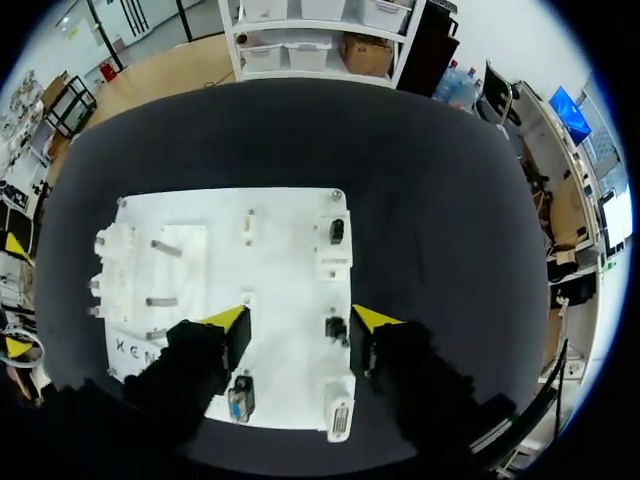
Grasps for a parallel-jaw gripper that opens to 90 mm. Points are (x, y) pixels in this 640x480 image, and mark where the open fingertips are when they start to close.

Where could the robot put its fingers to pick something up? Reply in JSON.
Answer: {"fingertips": [[313, 238], [363, 239]]}

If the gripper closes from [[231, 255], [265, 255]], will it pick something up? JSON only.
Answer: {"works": false, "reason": "misses"}

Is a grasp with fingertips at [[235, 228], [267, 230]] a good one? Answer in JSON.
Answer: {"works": true}

